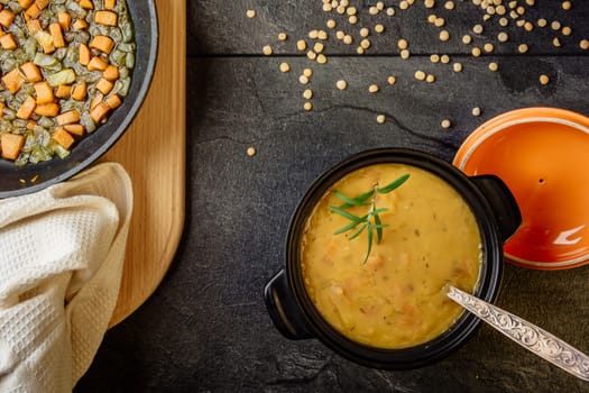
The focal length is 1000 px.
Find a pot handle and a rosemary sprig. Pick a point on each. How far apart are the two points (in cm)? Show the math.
Pot handle: at (285, 308), depth ≈ 62.6 cm
Rosemary sprig: at (368, 218), depth ≈ 59.0 cm
Difference in the image plane ≈ 7.5 cm
Depth difference = 62.6 − 59.0 = 3.6 cm
Straight-line distance = √(difference in the image plane² + depth difference²) = √(7.5² + 3.6²) = 8.3 cm
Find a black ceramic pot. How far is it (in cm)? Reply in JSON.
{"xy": [493, 238], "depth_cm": 60.3}
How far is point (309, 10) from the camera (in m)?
0.71
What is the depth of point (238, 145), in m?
0.70
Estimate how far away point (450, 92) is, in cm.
70.2
